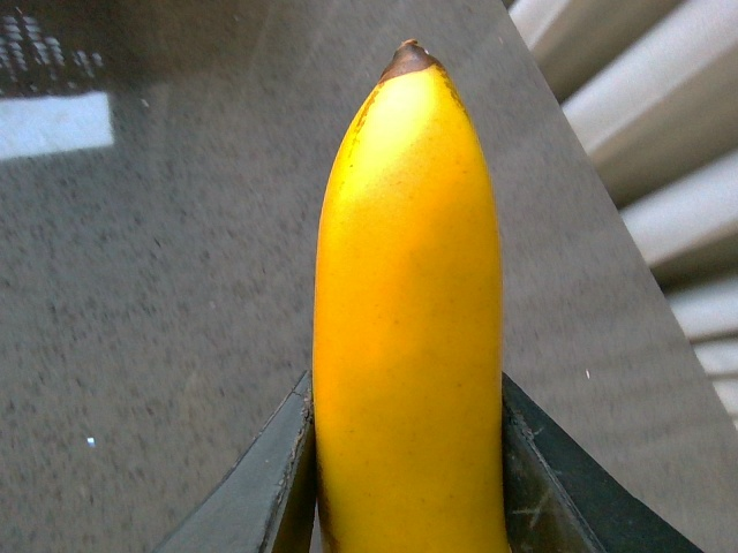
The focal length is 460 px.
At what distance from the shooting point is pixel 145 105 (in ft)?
0.949

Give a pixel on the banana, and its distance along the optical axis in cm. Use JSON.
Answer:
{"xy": [409, 347], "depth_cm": 7.3}

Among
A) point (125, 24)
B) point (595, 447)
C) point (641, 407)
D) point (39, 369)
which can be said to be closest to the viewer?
point (39, 369)

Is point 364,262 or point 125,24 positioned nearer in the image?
point 364,262

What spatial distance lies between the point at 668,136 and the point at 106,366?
50.4 cm

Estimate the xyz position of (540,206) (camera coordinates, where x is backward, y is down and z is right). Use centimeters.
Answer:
(-42.1, -6.9, 15.8)

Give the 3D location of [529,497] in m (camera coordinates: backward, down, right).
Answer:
(-0.073, 0.035, 0.026)

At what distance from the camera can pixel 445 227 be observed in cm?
7.4

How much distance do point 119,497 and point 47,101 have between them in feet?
0.735

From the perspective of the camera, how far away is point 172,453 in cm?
23.4

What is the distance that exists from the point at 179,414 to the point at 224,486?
19.7cm

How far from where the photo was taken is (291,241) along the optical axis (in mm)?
302

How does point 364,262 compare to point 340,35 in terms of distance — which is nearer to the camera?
point 364,262

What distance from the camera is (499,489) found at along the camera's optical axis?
7.9 cm

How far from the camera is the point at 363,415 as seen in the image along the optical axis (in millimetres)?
75

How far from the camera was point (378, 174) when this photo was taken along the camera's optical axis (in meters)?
0.075

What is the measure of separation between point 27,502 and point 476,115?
42.1 centimetres

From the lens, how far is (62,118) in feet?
0.870
